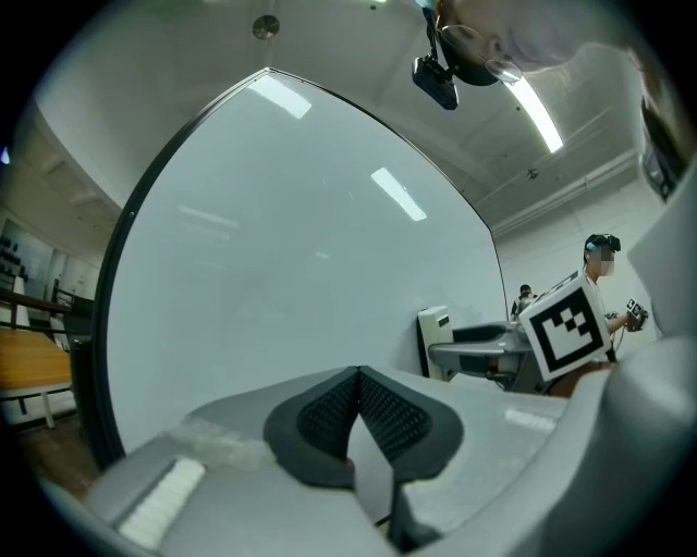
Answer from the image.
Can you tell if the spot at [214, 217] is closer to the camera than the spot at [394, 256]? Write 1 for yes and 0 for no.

1

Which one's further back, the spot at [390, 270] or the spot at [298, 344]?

the spot at [390, 270]

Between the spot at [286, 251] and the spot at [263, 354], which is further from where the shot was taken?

the spot at [286, 251]

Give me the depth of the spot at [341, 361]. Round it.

7 inches

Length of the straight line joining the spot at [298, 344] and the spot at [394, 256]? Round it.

8 inches

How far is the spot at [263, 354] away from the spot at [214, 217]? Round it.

6 inches

